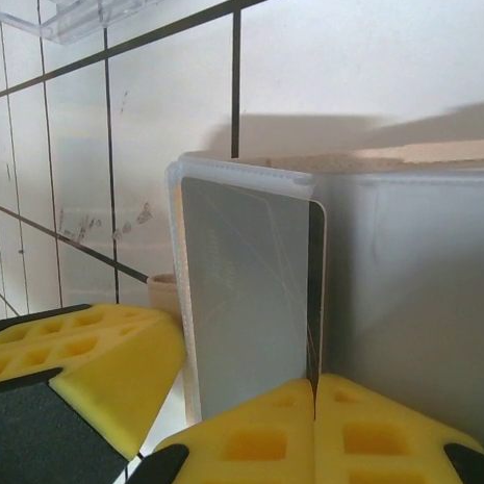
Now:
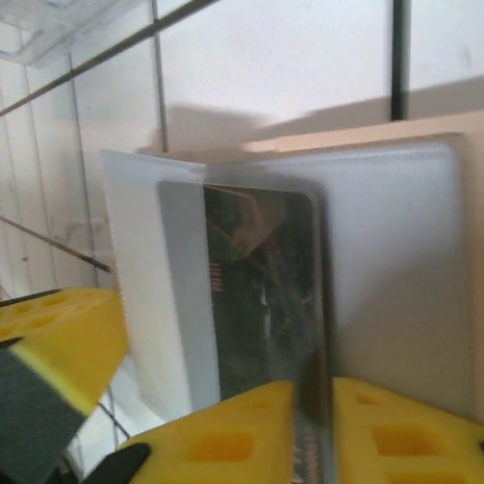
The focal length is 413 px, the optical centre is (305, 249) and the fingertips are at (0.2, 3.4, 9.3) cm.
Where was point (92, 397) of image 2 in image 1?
[137, 436]
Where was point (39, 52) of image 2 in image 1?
[65, 25]
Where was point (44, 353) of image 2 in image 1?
[88, 388]
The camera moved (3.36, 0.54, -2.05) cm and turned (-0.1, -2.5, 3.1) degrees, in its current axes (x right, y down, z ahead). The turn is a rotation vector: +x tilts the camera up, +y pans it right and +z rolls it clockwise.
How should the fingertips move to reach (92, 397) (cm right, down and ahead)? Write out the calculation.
In image 1: (137, 436)
Lens distortion: small
With the camera's turn undone = (137, 436) rotated by (0.1, 2.5, -3.1) degrees = (168, 440)
Parallax in x = 168 - 92 = 76 px
Pixels from centre = 168 - 305 = -137 px
Depth = (focal length * move right - pixels from centre * move ahead) / parallax = (413 * 3.36 - (-137) * (-2.05)) / 76 = (1387.68 - 280.85) / 76 = 1106.83 / 76 = 14.6 cm
Right of the camera = (x - centre x) * depth / focal length = (92 - 305) * 14.6 / 413 = -7.5 cm
Down from the camera = (y - centre y) * depth / focal length = (397 - 249) * 14.6 / 413 = 5.2 cm
From the fingertips = (right, down, depth) - fingertips = (-7.5, 5.2, 14.6) - (0.2, 3.4, 9.3) = (-7.7, 1.8, 5.3) cm
Between the fingers? no
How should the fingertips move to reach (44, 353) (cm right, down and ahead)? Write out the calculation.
In image 1: (88, 388)
Lens distortion: small
With the camera's turn undone = (88, 388) rotated by (0.1, 2.5, -3.1) degrees = (118, 395)
Parallax in x = 118 - 44 = 74 px
Pixels from centre = 118 - 305 = -187 px
Depth = (focal length * move right - pixels from centre * move ahead) / parallax = (413 * 3.36 - (-187) * (-2.05)) / 74 = (1387.68 - 383.35) / 74 = 1004.33 / 74 = 13.6 cm
Right of the camera = (x - centre x) * depth / focal length = (44 - 305) * 13.6 / 413 = -8.6 cm
Down from the camera = (y - centre y) * depth / focal length = (353 - 249) * 13.6 / 413 = 3.4 cm
From the fingertips = (right, down, depth) - fingertips = (-8.6, 3.4, 13.6) - (0.2, 3.4, 9.3) = (-8.8, 0.0, 4.3) cm
Between the fingers? no
